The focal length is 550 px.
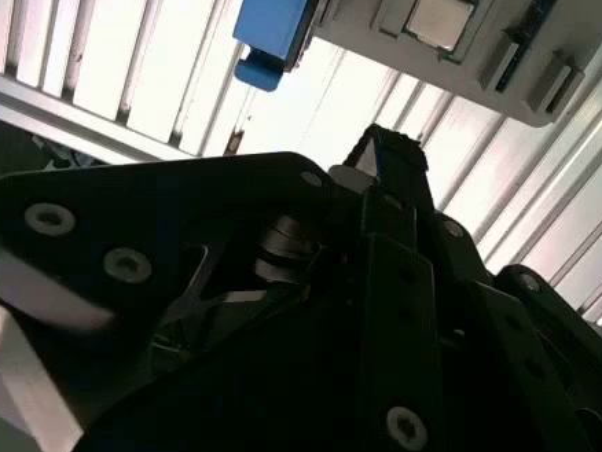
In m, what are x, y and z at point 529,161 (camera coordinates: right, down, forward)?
(0.165, -0.046, 0.378)

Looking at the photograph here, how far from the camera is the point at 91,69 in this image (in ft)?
1.263

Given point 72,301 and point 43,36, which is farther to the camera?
point 43,36

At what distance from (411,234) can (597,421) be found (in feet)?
0.157

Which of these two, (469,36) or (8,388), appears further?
(469,36)

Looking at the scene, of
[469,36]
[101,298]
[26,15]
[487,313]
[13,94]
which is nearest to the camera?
[101,298]

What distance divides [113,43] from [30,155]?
1205mm

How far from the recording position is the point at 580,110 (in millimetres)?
351

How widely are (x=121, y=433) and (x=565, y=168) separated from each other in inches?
15.17

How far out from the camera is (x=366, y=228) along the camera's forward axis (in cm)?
10.5

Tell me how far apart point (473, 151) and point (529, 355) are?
12.47 inches

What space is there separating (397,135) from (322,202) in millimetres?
63

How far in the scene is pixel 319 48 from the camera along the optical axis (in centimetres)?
35.4

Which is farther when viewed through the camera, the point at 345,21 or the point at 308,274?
the point at 345,21

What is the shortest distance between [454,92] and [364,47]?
2.61 inches

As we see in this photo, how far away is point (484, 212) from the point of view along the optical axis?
407mm

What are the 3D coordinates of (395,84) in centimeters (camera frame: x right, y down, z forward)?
(6.4, -9.6, 36.0)

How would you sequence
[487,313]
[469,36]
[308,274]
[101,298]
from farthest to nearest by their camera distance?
[469,36], [308,274], [487,313], [101,298]

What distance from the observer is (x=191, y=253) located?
0.318 feet

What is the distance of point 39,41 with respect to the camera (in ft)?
1.241

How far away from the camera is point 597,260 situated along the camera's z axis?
0.418 m

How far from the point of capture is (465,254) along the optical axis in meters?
0.116

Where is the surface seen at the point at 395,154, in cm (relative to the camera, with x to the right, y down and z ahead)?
(2.6, -2.0, 15.0)
